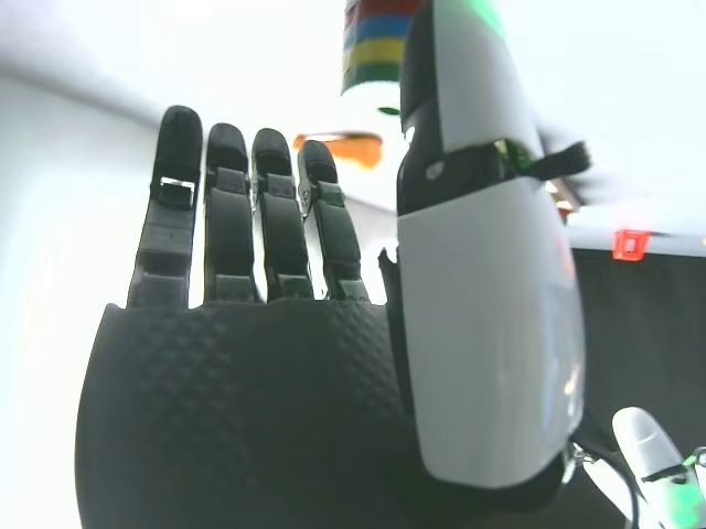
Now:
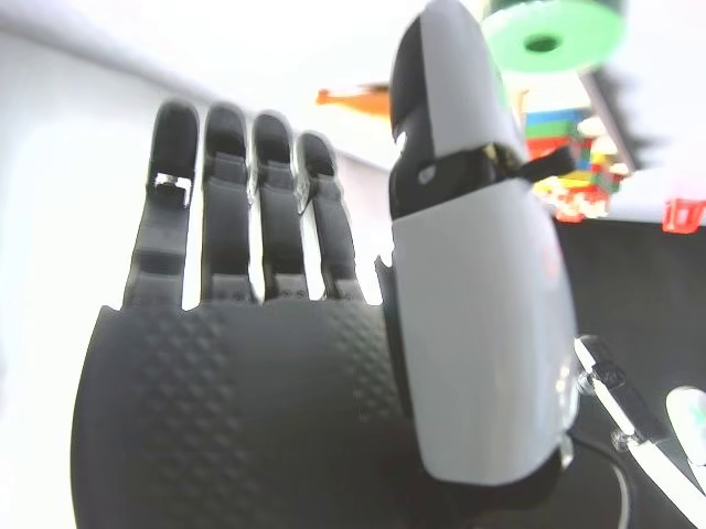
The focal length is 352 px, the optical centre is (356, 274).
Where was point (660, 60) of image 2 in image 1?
[580, 121]
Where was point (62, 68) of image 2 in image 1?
[63, 110]
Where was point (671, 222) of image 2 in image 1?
[620, 250]
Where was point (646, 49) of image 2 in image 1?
[568, 113]
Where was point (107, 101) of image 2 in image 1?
[103, 140]
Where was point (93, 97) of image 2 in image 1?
[90, 136]
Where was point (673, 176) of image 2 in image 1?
[615, 211]
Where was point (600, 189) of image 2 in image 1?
hidden
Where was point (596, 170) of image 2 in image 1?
hidden
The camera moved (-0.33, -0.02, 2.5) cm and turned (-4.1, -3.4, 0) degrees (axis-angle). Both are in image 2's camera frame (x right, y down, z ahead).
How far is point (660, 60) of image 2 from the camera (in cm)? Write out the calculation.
Match in image 1: (580, 121)
Lens distortion: too large to triangulate
Estimated depth: about 15.7 cm
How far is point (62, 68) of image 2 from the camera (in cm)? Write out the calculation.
Match in image 1: (63, 110)
Lens distortion: too large to triangulate
Estimated depth: about 21.1 cm
